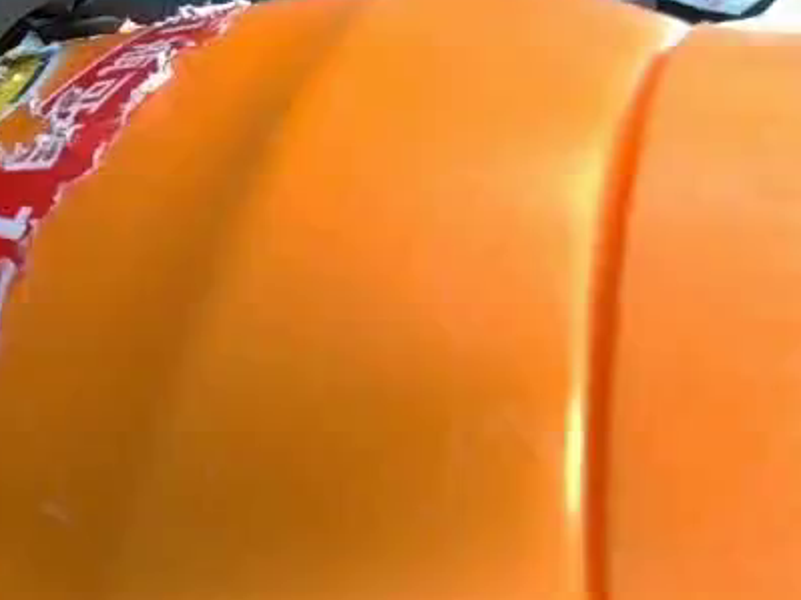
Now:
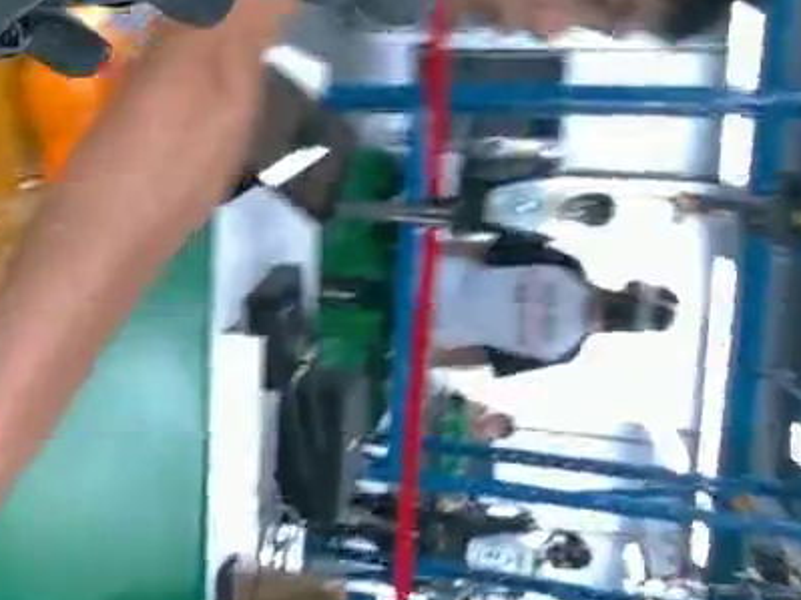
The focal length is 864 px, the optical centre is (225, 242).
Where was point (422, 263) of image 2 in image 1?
out of view
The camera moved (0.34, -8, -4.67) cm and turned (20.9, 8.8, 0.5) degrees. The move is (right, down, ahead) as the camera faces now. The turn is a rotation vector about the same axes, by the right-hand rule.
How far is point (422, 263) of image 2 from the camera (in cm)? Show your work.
In image 1: out of view, so can't triangulate
Depth ≈ 223.8 cm
